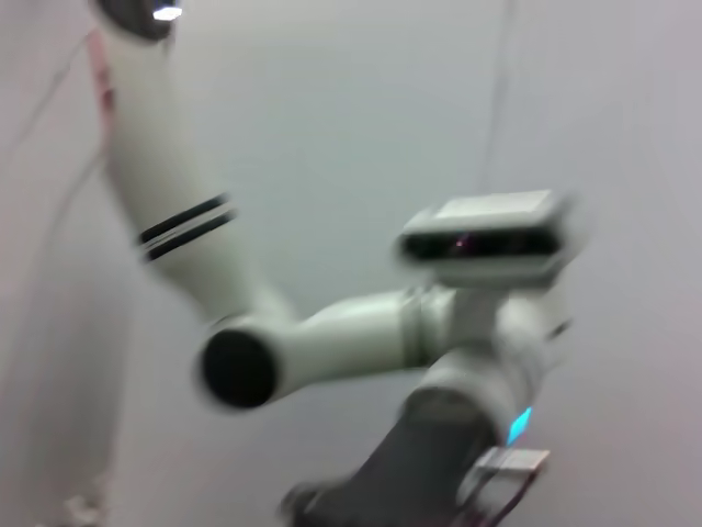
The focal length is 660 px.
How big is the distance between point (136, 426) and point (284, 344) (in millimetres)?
381

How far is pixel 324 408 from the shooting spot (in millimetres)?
785

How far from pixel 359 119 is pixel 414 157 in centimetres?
8.1

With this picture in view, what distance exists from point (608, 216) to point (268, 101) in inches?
16.83

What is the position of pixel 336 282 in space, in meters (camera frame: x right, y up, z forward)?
(-0.027, -0.021, 0.793)

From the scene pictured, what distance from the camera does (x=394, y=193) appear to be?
79.6 centimetres

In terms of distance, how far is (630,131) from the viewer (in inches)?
31.07

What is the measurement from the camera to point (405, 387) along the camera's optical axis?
78.3 cm

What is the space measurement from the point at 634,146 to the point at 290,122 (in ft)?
1.342

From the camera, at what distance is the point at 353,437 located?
78.2cm

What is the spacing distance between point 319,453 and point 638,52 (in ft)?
1.983

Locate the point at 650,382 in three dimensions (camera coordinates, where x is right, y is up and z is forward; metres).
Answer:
(0.339, -0.136, 0.777)

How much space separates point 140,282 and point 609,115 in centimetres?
59.2

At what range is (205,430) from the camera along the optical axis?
31.03 inches

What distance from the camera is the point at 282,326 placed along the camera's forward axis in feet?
1.684

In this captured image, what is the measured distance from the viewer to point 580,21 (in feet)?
2.607

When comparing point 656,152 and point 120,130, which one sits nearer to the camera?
point 120,130

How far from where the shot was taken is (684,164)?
0.786 m

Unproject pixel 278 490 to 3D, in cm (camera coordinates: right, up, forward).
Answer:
(-9.4, -26.3, 78.0)

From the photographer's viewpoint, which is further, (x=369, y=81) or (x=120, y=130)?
(x=369, y=81)

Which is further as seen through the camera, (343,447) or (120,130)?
(343,447)
